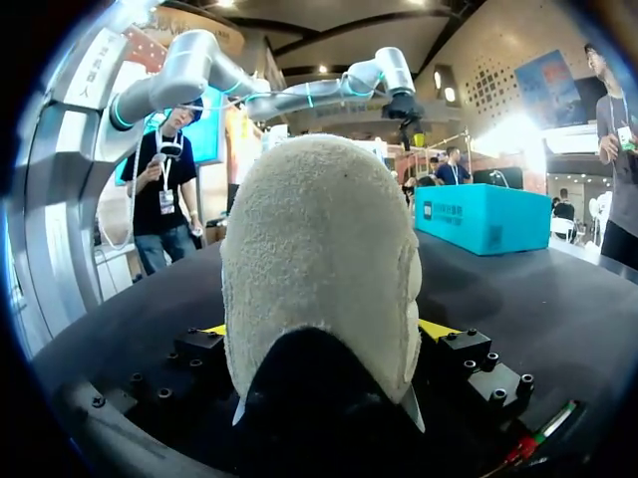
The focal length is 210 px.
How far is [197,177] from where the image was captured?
124.6 cm

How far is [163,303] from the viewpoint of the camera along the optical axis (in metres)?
0.197

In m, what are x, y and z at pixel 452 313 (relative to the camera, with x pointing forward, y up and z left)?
(0.177, -0.068, -0.118)

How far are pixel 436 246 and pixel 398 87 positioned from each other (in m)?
0.490

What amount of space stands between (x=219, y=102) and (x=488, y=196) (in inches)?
66.30

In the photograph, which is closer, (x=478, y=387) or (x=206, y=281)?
(x=478, y=387)

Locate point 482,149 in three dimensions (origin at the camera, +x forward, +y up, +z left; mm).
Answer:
(4217, 2599, -4085)

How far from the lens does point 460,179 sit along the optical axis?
8.569 ft

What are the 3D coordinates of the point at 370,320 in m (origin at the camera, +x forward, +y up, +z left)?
(0.049, -0.019, -0.009)

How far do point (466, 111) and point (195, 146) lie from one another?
626.0cm

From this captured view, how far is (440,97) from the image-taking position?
14.108 ft

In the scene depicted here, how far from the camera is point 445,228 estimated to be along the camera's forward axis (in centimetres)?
47.3

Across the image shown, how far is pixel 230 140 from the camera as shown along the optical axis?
366.8 cm

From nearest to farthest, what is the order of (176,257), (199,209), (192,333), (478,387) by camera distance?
(478,387) → (192,333) → (176,257) → (199,209)

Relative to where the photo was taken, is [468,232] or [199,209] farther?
[199,209]

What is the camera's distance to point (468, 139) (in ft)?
14.346

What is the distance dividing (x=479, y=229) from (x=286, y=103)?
718 mm

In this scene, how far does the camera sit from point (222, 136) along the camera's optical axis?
1.248 m

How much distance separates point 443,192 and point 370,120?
6232 millimetres

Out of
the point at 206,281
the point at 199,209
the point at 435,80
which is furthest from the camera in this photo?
the point at 435,80

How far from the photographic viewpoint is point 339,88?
23.18 inches

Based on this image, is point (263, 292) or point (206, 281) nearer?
point (263, 292)

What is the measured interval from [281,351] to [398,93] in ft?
2.322
